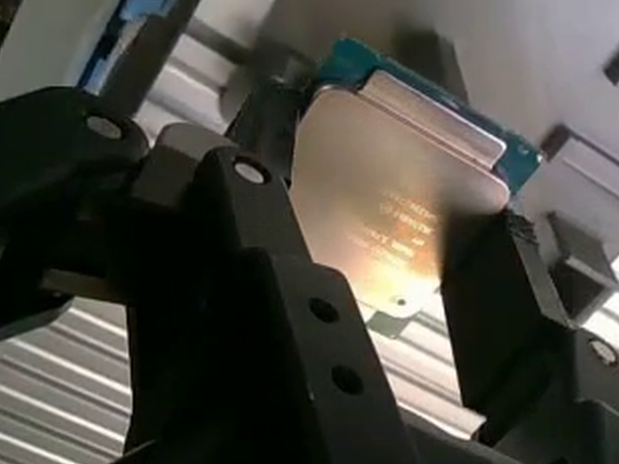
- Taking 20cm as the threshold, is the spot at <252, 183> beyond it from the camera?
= No.
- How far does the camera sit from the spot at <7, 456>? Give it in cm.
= 52.4
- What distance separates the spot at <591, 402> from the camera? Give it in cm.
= 9.9
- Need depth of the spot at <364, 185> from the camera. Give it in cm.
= 13.8
